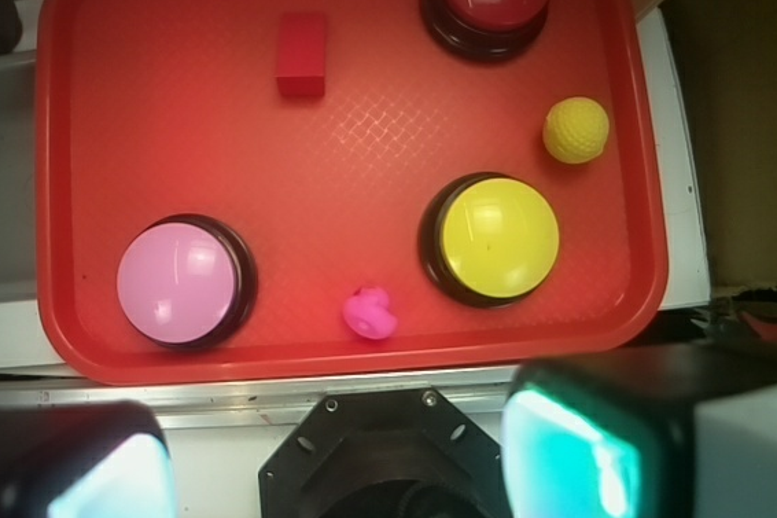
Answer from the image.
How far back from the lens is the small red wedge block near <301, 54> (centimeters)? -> 27.8
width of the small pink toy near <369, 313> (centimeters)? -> 2.8
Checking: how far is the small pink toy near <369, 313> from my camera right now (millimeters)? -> 272
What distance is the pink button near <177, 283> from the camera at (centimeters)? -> 25.3
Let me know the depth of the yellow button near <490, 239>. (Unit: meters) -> 0.260
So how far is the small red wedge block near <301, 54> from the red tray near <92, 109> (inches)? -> 5.8
